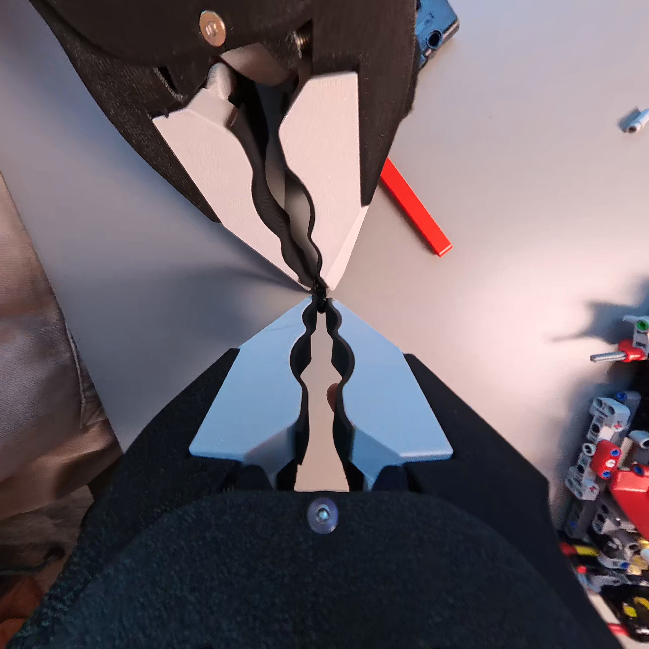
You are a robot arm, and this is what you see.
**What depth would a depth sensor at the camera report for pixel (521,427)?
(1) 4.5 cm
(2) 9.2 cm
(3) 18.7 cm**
3

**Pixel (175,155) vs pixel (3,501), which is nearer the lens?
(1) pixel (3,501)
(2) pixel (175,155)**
2

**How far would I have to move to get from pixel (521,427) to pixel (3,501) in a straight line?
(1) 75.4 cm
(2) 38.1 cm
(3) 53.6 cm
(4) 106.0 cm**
2

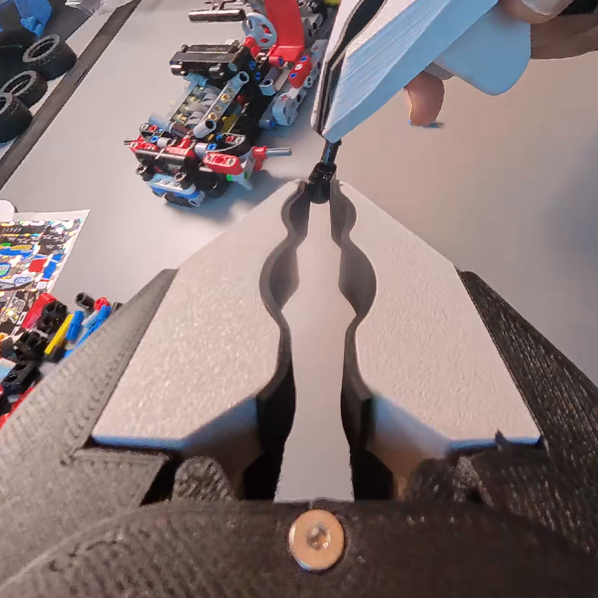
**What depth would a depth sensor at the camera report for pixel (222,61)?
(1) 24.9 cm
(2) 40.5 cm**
1

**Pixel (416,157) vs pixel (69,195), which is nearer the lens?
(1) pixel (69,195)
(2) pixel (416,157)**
2

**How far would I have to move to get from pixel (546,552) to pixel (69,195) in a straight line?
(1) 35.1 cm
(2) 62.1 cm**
1

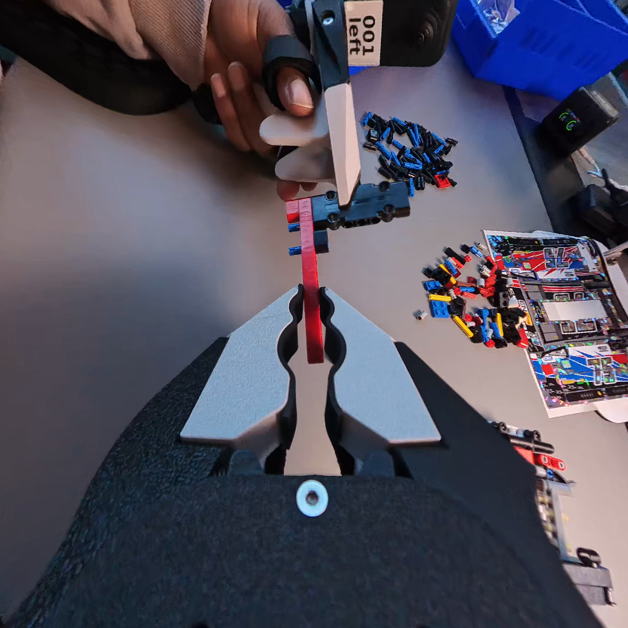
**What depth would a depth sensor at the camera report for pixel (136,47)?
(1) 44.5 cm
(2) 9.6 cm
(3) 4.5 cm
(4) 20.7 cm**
4

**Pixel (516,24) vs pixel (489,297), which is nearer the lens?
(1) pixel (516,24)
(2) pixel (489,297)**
2

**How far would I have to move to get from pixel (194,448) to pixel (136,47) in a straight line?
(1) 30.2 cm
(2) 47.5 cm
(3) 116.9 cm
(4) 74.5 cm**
1

